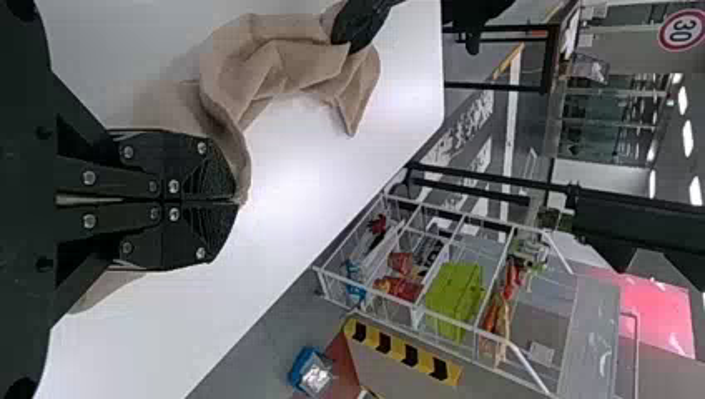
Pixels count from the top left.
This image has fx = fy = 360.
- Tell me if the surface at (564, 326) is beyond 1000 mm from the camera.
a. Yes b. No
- a.
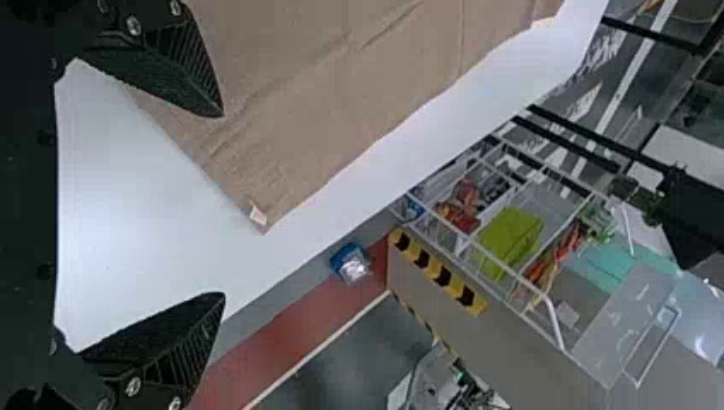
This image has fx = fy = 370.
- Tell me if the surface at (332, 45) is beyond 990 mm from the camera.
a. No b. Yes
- a.
